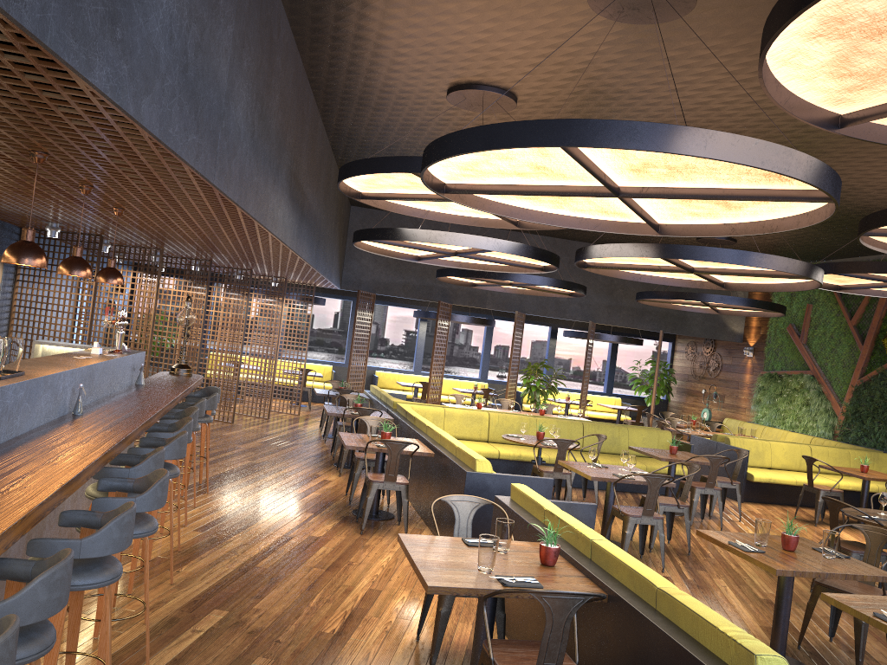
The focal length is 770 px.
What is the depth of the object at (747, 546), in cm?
514.2
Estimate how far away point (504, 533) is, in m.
4.212
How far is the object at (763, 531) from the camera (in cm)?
522.7
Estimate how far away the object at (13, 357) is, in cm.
433.2
